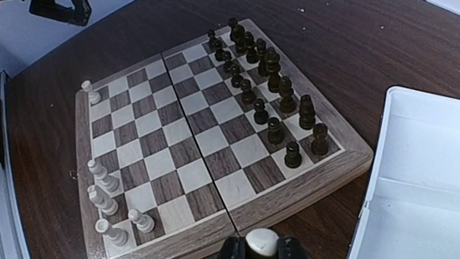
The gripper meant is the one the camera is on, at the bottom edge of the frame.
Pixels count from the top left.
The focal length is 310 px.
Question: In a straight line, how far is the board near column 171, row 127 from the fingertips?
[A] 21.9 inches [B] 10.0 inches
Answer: B

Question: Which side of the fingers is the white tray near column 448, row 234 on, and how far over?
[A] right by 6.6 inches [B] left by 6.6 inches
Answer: A

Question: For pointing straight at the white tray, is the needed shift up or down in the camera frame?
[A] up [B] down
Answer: B

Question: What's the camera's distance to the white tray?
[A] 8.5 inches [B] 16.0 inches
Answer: A

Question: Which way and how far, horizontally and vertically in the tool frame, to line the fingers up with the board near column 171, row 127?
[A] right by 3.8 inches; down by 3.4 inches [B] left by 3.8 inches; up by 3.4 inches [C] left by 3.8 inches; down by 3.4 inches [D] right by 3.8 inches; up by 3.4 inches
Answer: C

